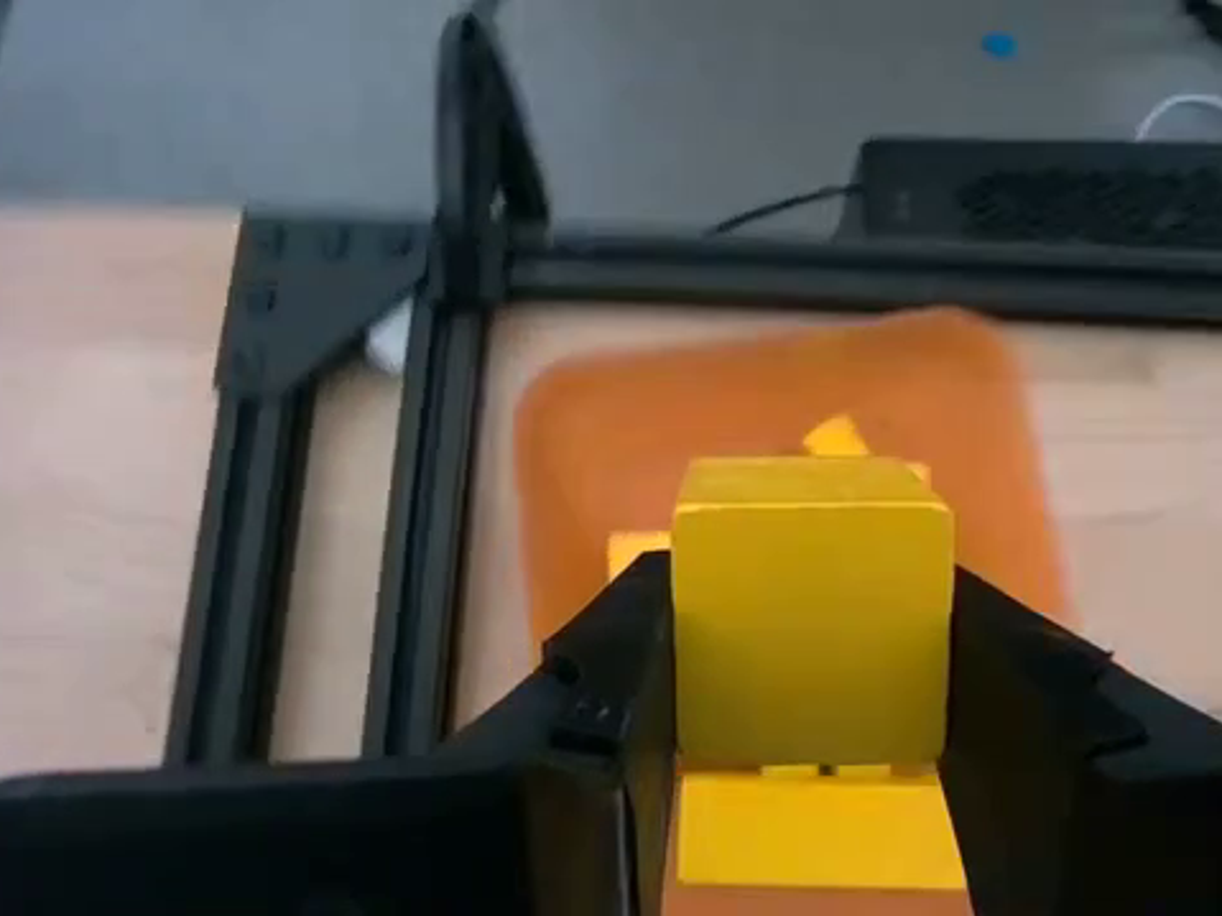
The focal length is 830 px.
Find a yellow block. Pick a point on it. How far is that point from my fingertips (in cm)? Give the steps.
Where the fingertips would meet: pixel (800, 613), depth ≈ 11.0 cm
Yellow block: pixel (809, 537), depth ≈ 8.5 cm
Forward = object depth − fingertip depth = 8.5 − 11.0 = -2.5 cm
Right of the fingertips ≈ -0.1 cm
Down from the fingertips ≈ -1.2 cm
Straight-line distance = √(forward² + right² + down²) = √((-2.5)² + (-0.1)² + (-1.2)²) = 2.8 cm
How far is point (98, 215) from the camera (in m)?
0.28
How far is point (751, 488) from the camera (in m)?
0.10
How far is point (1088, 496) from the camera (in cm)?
26.8
